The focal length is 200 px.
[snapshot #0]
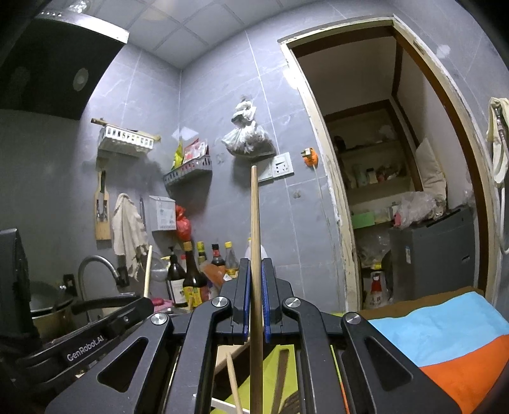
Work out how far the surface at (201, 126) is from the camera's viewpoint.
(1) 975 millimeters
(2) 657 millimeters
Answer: 1
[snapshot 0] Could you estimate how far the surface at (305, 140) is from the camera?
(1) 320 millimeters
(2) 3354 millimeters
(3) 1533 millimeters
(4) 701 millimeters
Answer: 4
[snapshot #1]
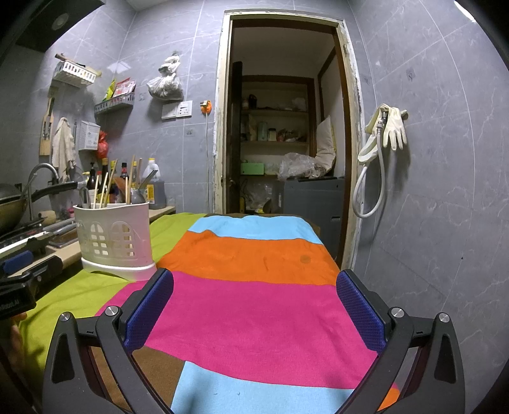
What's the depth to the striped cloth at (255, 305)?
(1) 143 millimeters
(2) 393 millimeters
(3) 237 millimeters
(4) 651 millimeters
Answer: 3
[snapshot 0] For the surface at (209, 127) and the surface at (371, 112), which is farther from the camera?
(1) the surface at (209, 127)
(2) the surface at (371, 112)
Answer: 2
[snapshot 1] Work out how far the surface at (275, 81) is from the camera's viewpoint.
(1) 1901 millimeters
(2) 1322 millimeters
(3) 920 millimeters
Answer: 1
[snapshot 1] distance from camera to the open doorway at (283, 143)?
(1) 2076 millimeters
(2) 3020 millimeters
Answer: 1
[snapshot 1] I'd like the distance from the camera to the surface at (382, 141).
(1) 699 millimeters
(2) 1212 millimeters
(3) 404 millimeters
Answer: 1
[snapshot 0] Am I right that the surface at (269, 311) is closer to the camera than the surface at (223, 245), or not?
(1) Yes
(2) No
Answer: 1
